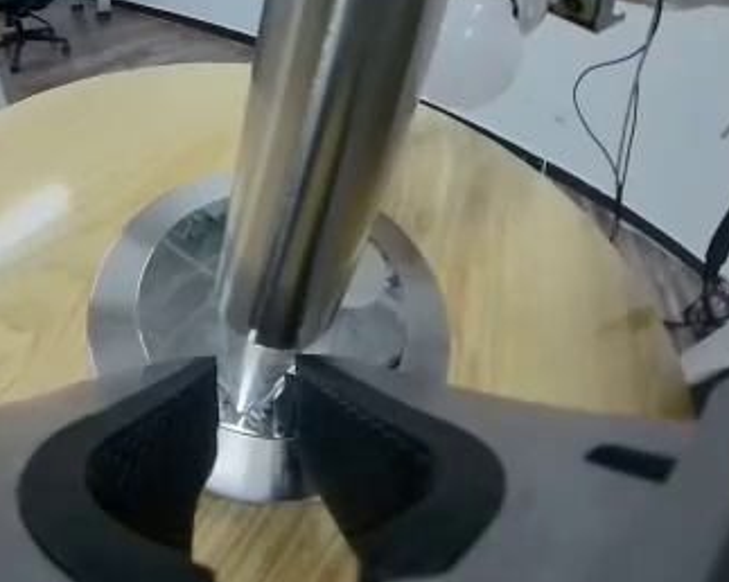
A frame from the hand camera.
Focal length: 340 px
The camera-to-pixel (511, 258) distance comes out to 25.2 centimeters.
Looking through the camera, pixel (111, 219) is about 15.9 centimeters away.
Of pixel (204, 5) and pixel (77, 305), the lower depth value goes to pixel (77, 305).
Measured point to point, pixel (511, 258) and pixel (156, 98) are 31.7 centimeters apart.
